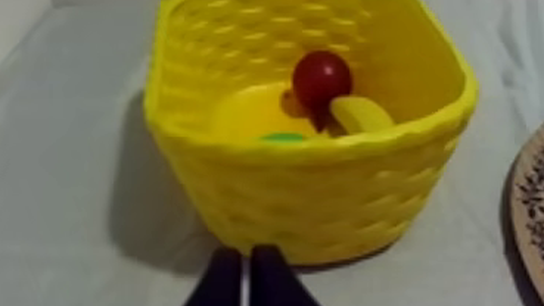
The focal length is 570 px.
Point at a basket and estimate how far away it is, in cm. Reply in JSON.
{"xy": [322, 199], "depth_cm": 30.6}
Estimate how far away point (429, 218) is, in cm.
37.4
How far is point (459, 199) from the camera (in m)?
0.383
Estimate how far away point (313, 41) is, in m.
0.494
